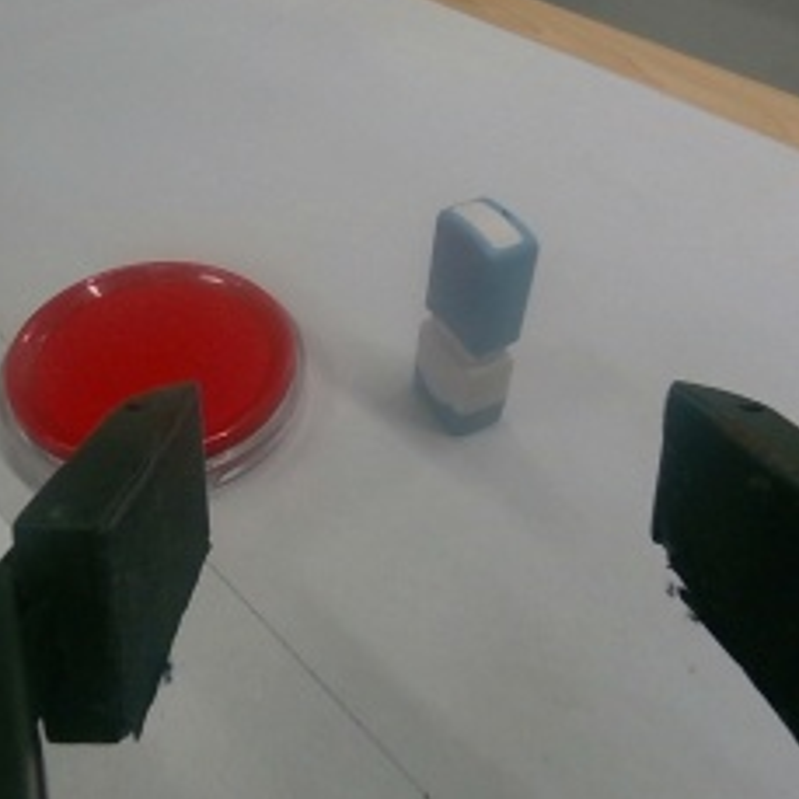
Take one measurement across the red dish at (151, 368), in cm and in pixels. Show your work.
Actual size ≈ 7.9 cm
Opposite edges: (1, 363), (301, 375)
Size in the image = √((301 − 1)² + (375 − 363)²) = 300 px
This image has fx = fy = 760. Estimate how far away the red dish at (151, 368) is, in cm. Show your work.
Distance = focal length × actual size ÷ size in the image = 760 × 7.9 ÷ 300 = 20.0 cm
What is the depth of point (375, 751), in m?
0.150
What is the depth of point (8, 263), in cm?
25.0
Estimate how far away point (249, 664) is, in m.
0.161
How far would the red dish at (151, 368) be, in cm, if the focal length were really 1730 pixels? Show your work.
Distance = focal length × actual size ÷ size in the image = 1730 × 7.9 ÷ 300 = 45.6 cm
